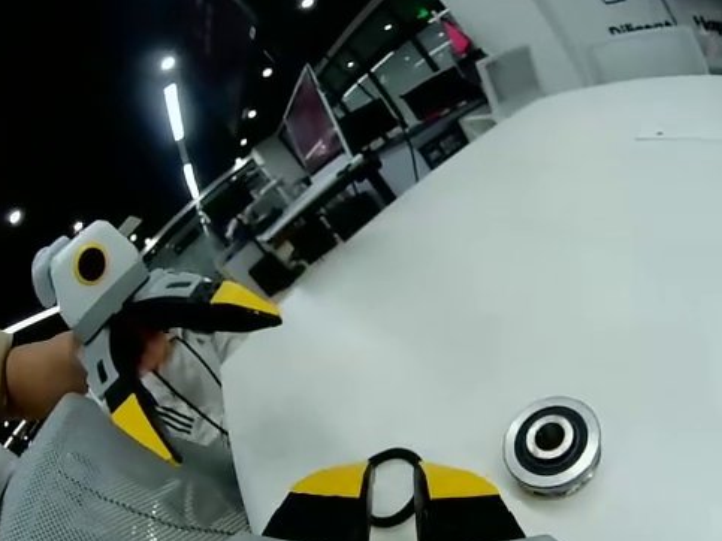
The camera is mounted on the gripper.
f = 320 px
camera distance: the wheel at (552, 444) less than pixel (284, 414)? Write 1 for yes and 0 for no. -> 1
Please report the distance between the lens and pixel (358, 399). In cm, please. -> Roughly 21.5cm.
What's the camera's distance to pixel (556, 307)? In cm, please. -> Roughly 16.9cm.
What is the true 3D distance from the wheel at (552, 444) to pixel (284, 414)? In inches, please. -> Roughly 8.9in.
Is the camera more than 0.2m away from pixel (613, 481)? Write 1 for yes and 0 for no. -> 0
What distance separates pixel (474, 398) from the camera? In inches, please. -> Roughly 6.2in.
